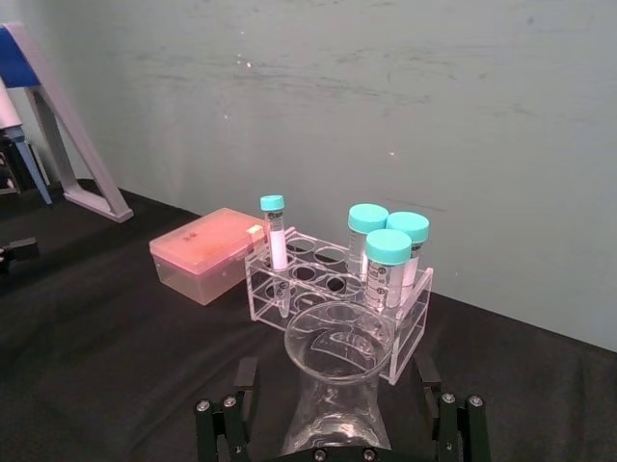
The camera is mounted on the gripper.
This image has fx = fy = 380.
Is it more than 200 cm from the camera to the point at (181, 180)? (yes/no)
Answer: no
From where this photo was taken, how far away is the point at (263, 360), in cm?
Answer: 34.3 cm
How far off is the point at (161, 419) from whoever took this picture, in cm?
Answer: 29.3 cm
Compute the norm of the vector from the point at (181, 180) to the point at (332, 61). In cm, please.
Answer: 58.6 cm
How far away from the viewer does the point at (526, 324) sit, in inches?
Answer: 14.5 in
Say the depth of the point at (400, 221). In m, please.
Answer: 0.307 m
